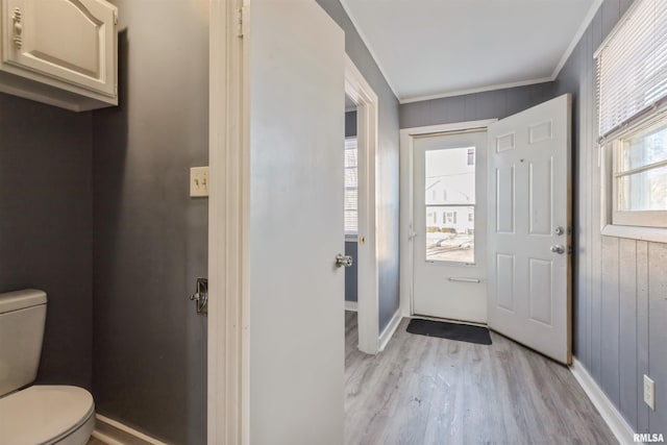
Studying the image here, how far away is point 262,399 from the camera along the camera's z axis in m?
0.94

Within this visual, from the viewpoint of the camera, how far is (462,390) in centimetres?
193

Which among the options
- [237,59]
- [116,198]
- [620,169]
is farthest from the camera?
[620,169]

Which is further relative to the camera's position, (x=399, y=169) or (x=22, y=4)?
(x=399, y=169)

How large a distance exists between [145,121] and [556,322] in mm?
2982

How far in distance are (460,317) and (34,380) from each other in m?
3.24

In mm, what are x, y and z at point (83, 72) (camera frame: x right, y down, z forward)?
(-981, -590, 1179)

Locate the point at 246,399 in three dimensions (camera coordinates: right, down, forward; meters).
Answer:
(-0.26, 0.52, 0.89)

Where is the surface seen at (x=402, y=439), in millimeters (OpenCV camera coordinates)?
(349, 1092, 1511)

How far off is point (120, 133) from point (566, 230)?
289cm

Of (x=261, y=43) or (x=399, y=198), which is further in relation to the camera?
(x=399, y=198)

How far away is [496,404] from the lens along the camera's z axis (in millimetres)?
1781

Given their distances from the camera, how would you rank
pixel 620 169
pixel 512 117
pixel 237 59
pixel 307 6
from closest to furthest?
pixel 237 59, pixel 307 6, pixel 620 169, pixel 512 117

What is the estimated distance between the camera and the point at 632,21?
1.49 m

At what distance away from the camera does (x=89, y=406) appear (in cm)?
110

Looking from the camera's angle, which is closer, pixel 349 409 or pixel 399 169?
pixel 349 409

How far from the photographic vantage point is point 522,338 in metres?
2.58

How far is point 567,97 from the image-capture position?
2.21m

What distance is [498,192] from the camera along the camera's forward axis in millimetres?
2795

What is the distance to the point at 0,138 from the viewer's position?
1217 mm

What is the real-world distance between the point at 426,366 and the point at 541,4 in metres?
2.50

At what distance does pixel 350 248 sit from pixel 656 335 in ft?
8.78

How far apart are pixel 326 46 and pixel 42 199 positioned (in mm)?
1417
